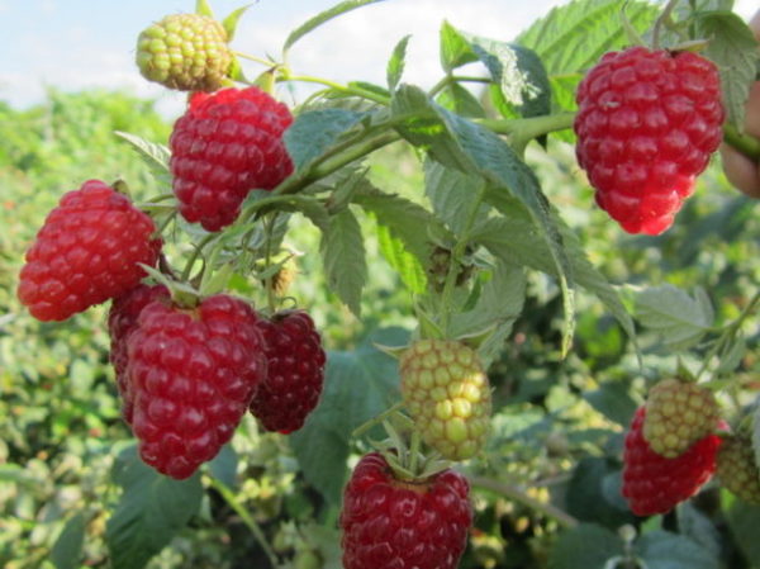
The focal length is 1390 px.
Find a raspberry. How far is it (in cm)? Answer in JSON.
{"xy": [647, 132], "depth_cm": 24.0}
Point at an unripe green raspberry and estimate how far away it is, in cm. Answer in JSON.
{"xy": [447, 396], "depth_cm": 23.5}
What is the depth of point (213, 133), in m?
0.244
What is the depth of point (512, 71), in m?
0.259
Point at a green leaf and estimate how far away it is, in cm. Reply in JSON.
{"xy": [518, 188], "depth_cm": 21.7}
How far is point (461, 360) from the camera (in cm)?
24.1
